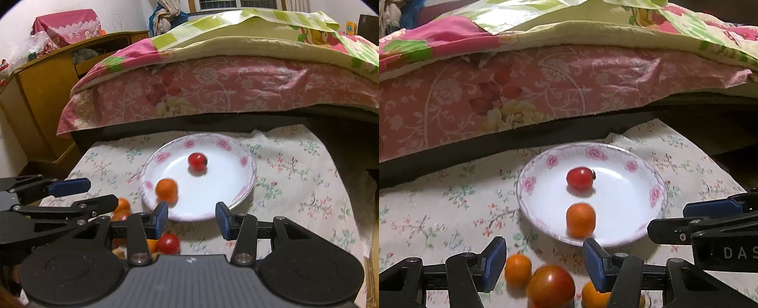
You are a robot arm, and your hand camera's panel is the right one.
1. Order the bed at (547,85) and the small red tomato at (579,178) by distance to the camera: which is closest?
Should be the small red tomato.
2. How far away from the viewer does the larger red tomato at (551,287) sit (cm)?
It's roughly 18.6 cm from the lens.
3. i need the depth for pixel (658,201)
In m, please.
Estimated at 0.285 m.
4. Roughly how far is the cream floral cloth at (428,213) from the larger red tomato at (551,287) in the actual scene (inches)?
Looks like 7.9 in.
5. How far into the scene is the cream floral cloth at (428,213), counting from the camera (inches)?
Somewhere near 11.3 in.
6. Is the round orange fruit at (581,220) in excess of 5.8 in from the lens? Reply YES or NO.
YES.
